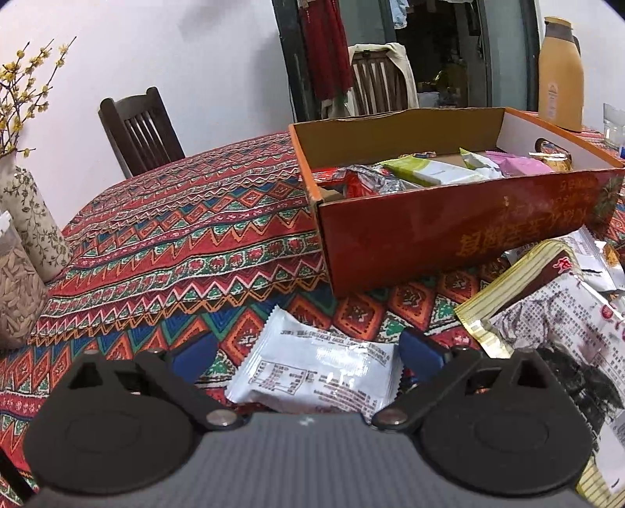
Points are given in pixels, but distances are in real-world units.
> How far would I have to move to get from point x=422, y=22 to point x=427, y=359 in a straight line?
4.04 m.
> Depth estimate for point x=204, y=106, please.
1.57 m.
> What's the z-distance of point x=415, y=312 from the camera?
0.17 m.
